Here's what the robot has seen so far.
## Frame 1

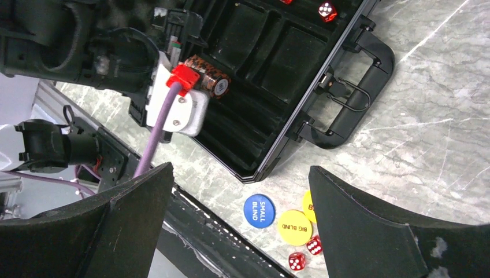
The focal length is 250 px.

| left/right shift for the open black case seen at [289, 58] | right by 2.3 inches |
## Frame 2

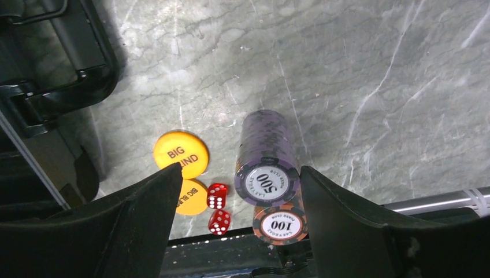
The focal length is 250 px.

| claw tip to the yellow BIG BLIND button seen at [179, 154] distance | 3.6 inches |
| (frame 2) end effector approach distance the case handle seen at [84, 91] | 2.1 inches |
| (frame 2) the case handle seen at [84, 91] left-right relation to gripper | left |
